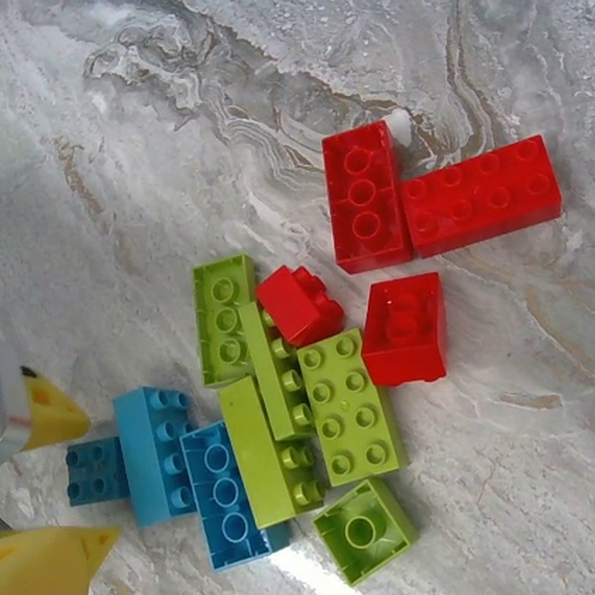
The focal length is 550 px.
Prompt: For a vector drawn from the red lego @ [501, 191] to the small green brick @ [351, 412] in image coordinates, does its horizontal component point right or left?
Response: left

Prompt: If the image were rotated 90 degrees clockwise, would the red lego @ [501, 191] be above or below the small red studded plastic brick @ [405, 339]?
Response: below

Prompt: Which side edge of the frame is the small red studded plastic brick @ [405, 339] farthest from: left or right?
Response: left

